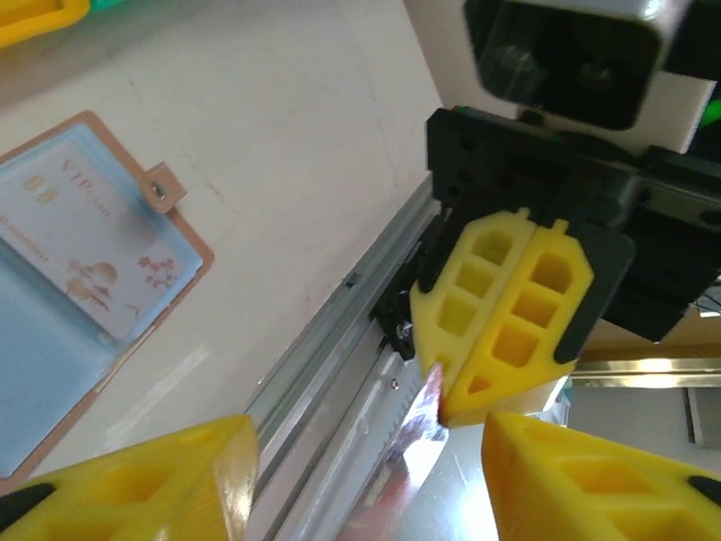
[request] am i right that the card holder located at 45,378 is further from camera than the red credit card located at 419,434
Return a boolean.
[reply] true
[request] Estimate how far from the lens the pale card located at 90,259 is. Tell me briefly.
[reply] Roughly 0.213 meters from the viewpoint.
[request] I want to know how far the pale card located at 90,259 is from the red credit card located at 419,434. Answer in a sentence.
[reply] That's roughly 0.179 meters.
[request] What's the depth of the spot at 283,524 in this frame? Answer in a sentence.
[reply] The camera is 0.291 meters from the spot at 283,524.
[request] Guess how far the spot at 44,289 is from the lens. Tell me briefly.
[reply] 0.196 meters from the camera.
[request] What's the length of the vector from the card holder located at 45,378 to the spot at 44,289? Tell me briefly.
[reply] 0.039 meters
